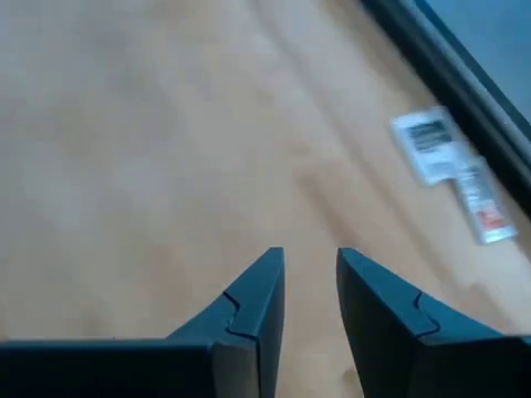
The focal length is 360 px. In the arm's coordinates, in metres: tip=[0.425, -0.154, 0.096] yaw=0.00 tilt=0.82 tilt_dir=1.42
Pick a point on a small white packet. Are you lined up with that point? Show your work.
Small white packet: pixel (425, 131)
Where the gripper would land if it went straight down: (271, 311)
Offset right in the picture ≈ 0.115 m
Offset up in the picture ≈ 0.136 m
Picture right, in the arm's axes = (cos(yaw), sin(yaw)) = (cos(0.00), sin(0.00)) = (1.000, 0.000)
Picture up, in the arm's axes = (-sin(yaw), cos(yaw)) = (0.000, 1.000)
Move = offset right × picture right + offset up × picture up = 0.115 × (1.000, 0.000) + 0.136 × (0.000, 1.000) = (0.115, 0.136) m
Goal = tip + move = (0.425, -0.154) + (0.115, 0.136) = (0.540, -0.018) m
Length of the move = √(0.115² + 0.136²) = 0.178 m
Lined up (within 0.02 m)? 0.178 ≥ 0.02, so no
